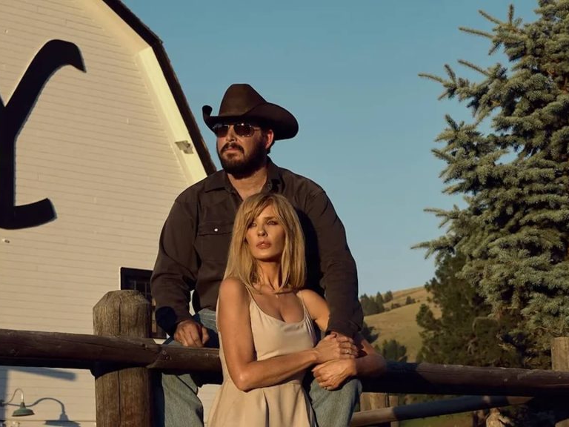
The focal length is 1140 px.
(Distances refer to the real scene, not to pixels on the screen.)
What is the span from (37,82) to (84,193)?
1934mm

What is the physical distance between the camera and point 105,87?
19087mm

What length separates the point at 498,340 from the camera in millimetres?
23886

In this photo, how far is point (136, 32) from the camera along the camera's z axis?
19424 mm

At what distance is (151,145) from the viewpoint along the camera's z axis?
19.4 m

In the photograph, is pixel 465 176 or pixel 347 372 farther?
pixel 465 176

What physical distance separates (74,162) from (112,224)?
3.89 feet

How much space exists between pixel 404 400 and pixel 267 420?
40.5m

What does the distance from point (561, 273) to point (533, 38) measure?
4126 millimetres

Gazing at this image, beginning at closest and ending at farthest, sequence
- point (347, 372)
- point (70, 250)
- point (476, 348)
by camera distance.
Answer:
1. point (347, 372)
2. point (70, 250)
3. point (476, 348)

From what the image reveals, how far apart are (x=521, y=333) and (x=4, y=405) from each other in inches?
343

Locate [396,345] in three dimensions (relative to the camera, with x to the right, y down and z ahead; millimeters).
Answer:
(5861, 6908, 59559)

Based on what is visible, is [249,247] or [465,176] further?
[465,176]

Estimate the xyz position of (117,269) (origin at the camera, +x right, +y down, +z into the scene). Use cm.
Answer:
(-273, 91, 1851)

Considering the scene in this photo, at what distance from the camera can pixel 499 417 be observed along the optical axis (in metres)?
21.8

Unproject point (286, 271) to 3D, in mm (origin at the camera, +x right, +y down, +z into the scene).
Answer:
(8, 259, 5060)

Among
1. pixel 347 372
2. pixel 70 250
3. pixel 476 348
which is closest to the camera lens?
pixel 347 372

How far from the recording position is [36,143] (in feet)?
58.6

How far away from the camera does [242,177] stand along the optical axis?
5.76m

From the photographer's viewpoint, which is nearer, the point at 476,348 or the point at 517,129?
the point at 517,129

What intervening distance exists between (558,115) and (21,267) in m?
9.30

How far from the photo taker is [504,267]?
62.1 ft

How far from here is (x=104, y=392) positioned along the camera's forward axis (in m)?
5.08
